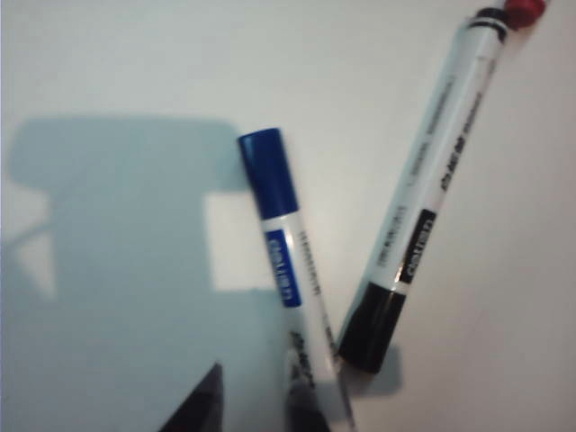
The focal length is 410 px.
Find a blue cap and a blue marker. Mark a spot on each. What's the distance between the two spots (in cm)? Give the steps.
Blue cap: pixel (261, 148), depth ≈ 14.6 cm
Blue marker: pixel (310, 339), depth ≈ 15.1 cm
Offset in the image plane ≈ 7.2 cm
Depth offset = 15.1 - 14.6 = 0.5 cm
Distance = √(offset in the image plane² + depth offset²) = √(7.2² + 0.5²) = 7.2 cm
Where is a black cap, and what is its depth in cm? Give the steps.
Pixel: (369, 332)
Edge pixels: (356, 366), (384, 288)
Apparent span = √((384 - 356)² + (366 - 288)²) = 83 px
True span ≈ 3.1 cm
Distance from the camera = focal length · true span / apparent span = 410 · 3.1 / 83 = 15.3 cm
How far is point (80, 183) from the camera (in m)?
0.149
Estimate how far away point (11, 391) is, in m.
0.147
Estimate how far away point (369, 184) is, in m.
0.164
